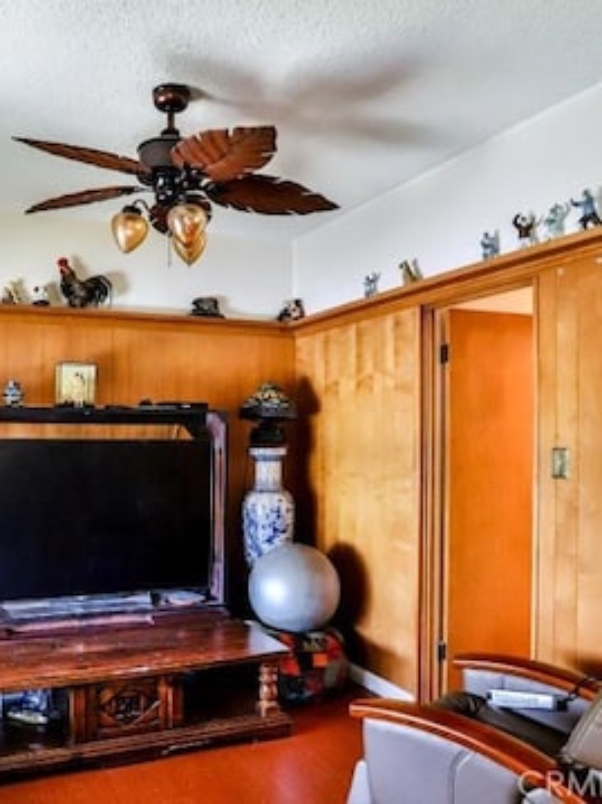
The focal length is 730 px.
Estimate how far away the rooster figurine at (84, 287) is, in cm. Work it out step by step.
Edge pixels: (58, 284), (113, 284)
Actual size ≈ 30.7 cm
Size in pixels = 113 - 58 = 55 px
Distance from the camera = focal length · actual size / size in pixels = 730 · 30.7 / 55 = 407.5 cm
